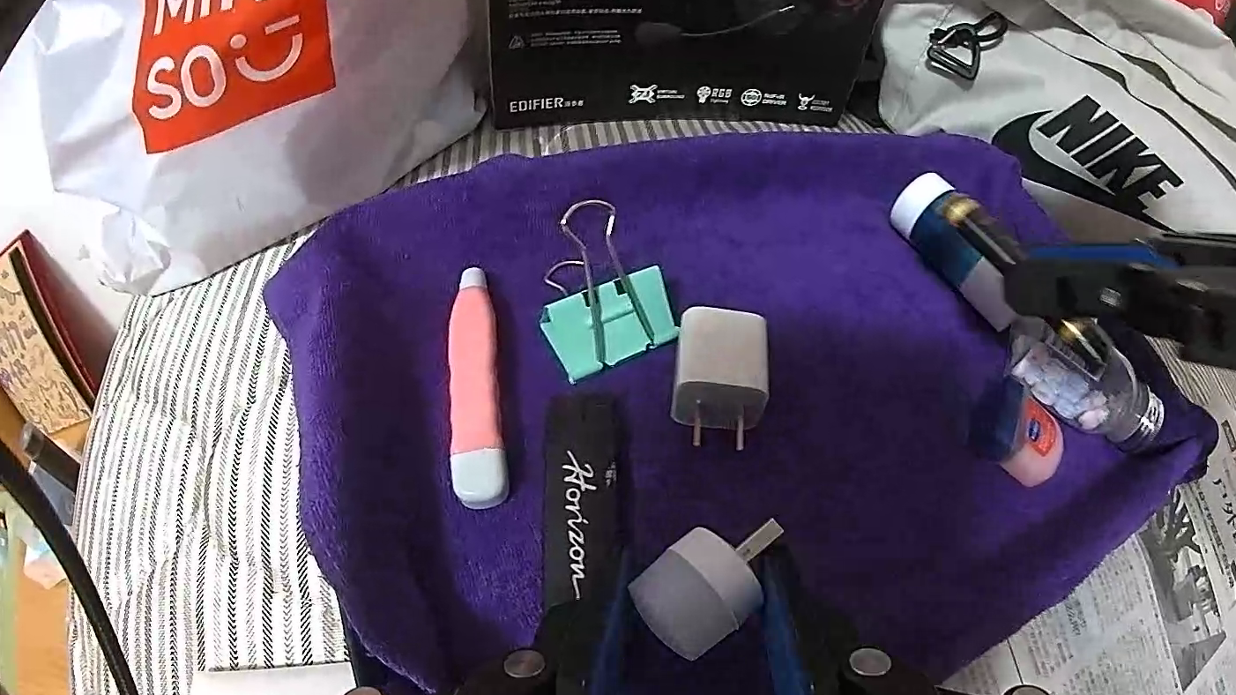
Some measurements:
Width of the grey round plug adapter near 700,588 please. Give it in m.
It measures about 0.023 m.
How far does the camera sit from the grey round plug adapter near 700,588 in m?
Somewhere near 0.100 m.
